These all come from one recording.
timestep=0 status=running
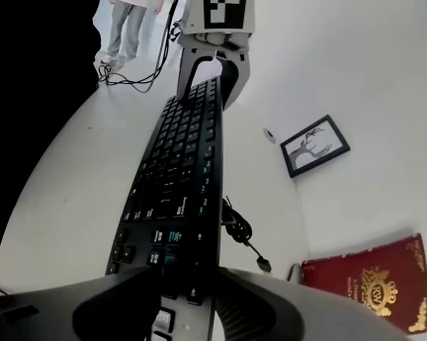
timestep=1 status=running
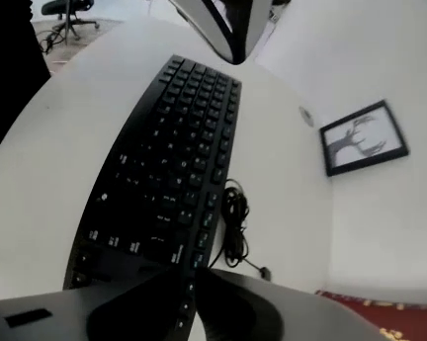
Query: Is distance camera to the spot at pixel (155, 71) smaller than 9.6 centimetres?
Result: Nope
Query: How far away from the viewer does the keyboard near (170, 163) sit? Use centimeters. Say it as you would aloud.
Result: Fourteen centimetres
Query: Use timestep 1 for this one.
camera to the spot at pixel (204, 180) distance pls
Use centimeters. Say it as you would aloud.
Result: Fifteen centimetres
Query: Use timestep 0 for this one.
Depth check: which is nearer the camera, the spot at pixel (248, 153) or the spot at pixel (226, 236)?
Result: The spot at pixel (226, 236)
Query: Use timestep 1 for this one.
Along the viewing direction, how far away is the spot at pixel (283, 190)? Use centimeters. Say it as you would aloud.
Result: Twenty-three centimetres
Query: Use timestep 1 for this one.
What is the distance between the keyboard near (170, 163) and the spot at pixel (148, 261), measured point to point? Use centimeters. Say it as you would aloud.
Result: Nine centimetres
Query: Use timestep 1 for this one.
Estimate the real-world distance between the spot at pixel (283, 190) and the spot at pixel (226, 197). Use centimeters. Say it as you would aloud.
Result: Twelve centimetres
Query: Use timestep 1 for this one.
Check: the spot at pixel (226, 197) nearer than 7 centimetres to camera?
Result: Nope
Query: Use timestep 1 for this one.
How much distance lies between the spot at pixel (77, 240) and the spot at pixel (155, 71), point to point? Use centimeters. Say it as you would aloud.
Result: Twenty-three centimetres
